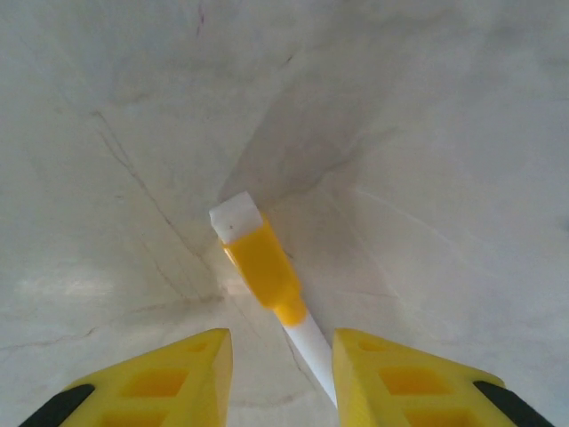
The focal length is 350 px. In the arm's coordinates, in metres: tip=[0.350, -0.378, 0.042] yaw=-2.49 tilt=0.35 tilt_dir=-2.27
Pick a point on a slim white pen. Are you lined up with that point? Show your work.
Slim white pen: pixel (312, 342)
Going straight down, the gripper lands at: (263, 310)
Gap right in the image ≈ 0.014 m
Gap up in the image ≈ -0.012 m
Image right, in the arm's axes = (cos(yaw), sin(yaw)) = (cos(-2.49), sin(-2.49)) = (-0.795, -0.606)
Image up, in the arm's axes = (-sin(yaw), cos(yaw)) = (0.606, -0.795)
Move = gap right × image right + gap up × image up = 0.014 × (-0.795, -0.606) + (-0.012) × (0.606, -0.795) = (-0.018, 0.001) m
New position = tip + move = (0.350, -0.378) + (-0.018, 0.001) = (0.332, -0.377) m
Length of the move = √((-0.018)² + 0.001²) = 0.018 m
Lined up (within 0.02 m)? 0.018 < 0.02, so yes
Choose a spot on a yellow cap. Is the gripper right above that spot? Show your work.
Yellow cap: pixel (265, 271)
Going straight down, the gripper lands at: (263, 310)
Gap right in the image ≈ -0.002 m
Gap up in the image ≈ 0.020 m
Image right, in the arm's axes = (cos(yaw), sin(yaw)) = (cos(-2.49), sin(-2.49)) = (-0.795, -0.606)
Image up, in the arm's axes = (-sin(yaw), cos(yaw)) = (0.606, -0.795)
Move = gap right × image right + gap up × image up = -0.002 × (-0.795, -0.606) + 0.020 × (0.606, -0.795) = (0.014, -0.015) m
New position = tip + move = (0.350, -0.378) + (0.014, -0.015) = (0.364, -0.393) m
Length of the move = √(0.014² + (-0.015)²) = 0.021 m
Lined up (within 0.02 m)? 0.021 ≥ 0.02, so no
